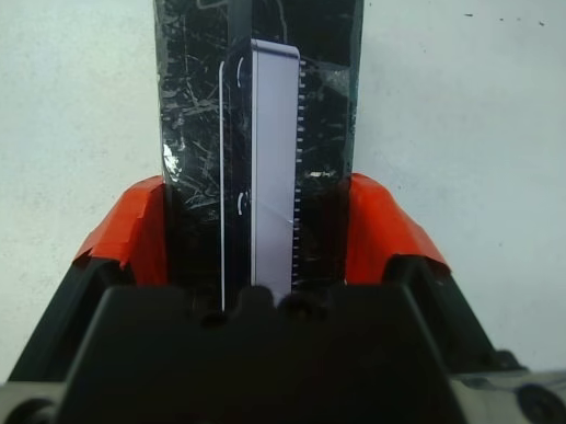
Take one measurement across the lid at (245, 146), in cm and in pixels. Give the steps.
Real size ~ 5.8 cm
Edges: (163, 145), (351, 148)
Size in the image = sqrt((351 - 163)**2 + (148 - 145)**2) = 188 px
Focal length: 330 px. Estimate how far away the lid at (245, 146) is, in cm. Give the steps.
Distance = focal length * real size / size in the image = 330 * 5.8 / 188 = 10.2 cm
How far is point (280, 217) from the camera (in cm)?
10.5
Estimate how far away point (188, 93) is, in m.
0.098
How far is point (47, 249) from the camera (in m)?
0.132
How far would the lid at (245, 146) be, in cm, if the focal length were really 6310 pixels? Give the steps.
Distance = focal length * real size / size in the image = 6310 * 5.8 / 188 = 194.7 cm
